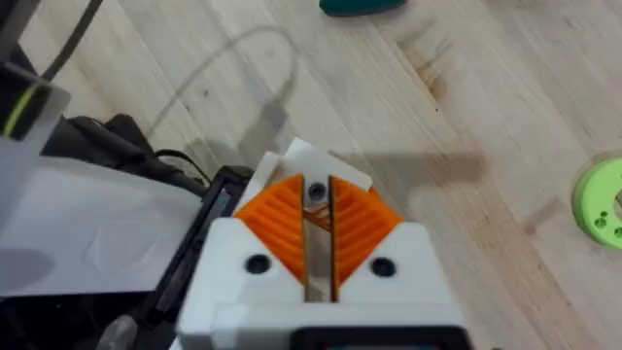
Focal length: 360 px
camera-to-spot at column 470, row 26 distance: 36 centimetres
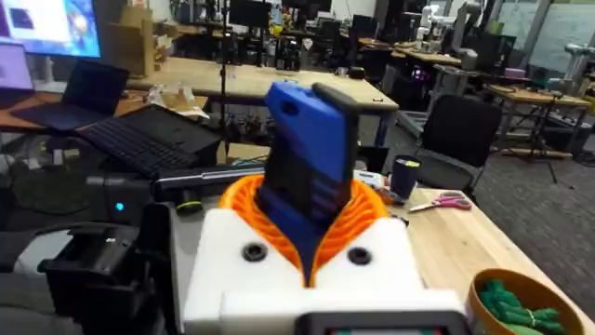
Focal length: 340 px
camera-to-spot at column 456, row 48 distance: 457 centimetres
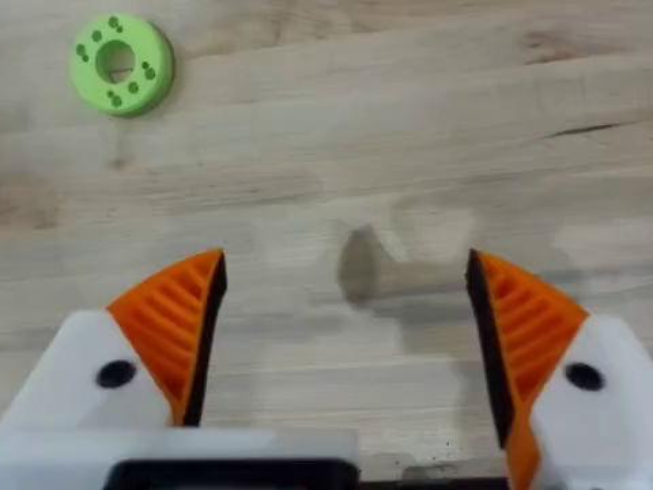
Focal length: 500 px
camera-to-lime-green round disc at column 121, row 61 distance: 46 centimetres
